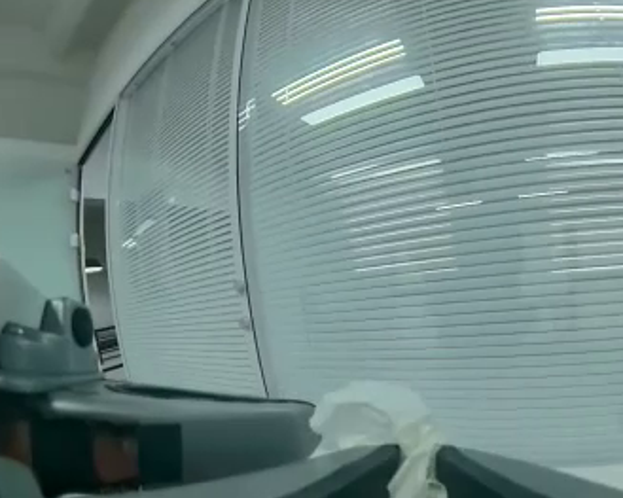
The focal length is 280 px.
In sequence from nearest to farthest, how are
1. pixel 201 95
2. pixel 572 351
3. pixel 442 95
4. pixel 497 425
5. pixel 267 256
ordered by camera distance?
pixel 572 351 → pixel 497 425 → pixel 442 95 → pixel 267 256 → pixel 201 95

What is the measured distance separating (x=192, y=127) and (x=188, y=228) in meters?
0.331

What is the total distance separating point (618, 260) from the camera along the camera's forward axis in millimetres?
280

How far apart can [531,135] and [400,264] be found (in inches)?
13.32

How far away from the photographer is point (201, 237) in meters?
0.901

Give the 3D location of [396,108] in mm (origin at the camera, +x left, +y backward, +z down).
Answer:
(-151, -553, -289)

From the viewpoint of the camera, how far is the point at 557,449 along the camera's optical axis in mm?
301

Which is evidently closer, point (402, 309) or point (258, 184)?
point (402, 309)

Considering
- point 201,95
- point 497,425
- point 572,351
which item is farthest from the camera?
point 201,95

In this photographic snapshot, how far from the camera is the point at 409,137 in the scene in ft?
1.745

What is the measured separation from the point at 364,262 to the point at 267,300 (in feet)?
0.960

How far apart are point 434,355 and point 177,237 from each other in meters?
0.879

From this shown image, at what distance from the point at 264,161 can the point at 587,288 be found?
2.517ft

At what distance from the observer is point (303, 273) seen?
26.68 inches

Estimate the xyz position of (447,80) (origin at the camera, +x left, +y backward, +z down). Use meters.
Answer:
(-0.231, -0.489, -0.340)

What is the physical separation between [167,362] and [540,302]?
1.209 meters

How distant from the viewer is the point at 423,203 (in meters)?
0.508

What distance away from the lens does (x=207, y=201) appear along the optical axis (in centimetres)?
89.2

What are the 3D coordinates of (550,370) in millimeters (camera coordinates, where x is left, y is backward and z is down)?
(-396, -337, 200)

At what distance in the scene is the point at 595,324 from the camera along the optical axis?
0.295 metres

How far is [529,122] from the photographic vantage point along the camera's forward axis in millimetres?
390

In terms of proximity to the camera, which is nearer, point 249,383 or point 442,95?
point 442,95

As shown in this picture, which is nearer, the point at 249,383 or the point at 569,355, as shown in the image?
the point at 569,355
